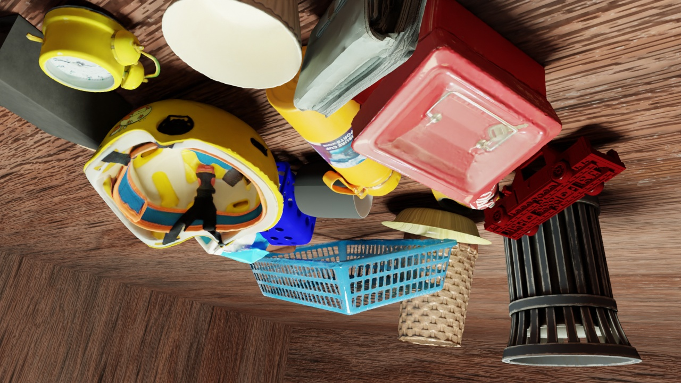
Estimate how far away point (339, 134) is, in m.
0.527
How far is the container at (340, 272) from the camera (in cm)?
90.2
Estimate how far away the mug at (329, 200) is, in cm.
72.9
